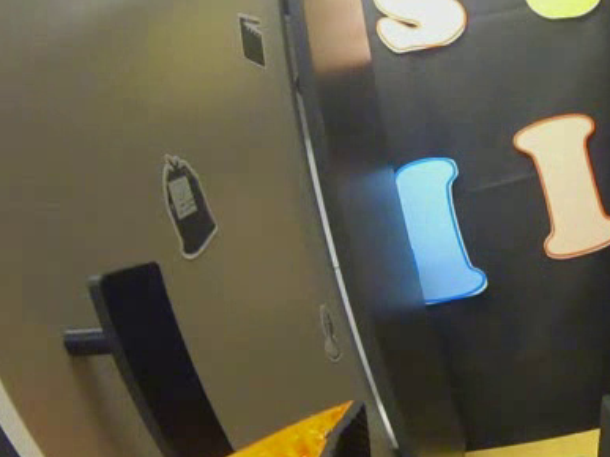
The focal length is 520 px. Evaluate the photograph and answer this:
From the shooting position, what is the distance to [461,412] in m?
0.897

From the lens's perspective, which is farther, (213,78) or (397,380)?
(397,380)

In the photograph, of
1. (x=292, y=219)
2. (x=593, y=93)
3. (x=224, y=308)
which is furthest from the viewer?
(x=593, y=93)

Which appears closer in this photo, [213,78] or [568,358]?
[213,78]

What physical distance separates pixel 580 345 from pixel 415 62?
698mm

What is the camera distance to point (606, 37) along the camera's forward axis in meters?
0.788

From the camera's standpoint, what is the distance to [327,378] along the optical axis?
0.359 meters

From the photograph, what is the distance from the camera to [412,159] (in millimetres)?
870

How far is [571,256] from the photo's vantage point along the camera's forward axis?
837 mm

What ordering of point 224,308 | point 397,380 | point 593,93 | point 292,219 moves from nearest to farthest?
point 224,308 < point 292,219 < point 397,380 < point 593,93

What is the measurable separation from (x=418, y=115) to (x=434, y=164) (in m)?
0.106

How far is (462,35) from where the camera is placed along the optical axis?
84.3cm

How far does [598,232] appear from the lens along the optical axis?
2.700 feet

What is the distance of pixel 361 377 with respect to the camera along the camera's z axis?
425 mm

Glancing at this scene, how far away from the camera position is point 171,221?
245 mm

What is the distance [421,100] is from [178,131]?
0.689 m

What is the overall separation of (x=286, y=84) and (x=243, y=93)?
8.3 centimetres

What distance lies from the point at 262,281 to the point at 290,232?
0.067 metres

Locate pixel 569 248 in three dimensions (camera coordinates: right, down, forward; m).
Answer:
(0.482, 0.047, 0.835)

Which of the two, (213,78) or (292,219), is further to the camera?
(292,219)

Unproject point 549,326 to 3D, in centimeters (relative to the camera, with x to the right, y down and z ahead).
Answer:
(44.8, 22.1, 85.6)

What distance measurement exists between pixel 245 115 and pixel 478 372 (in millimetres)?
765

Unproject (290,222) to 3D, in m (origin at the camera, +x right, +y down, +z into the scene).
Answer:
(-0.011, -0.004, 0.376)
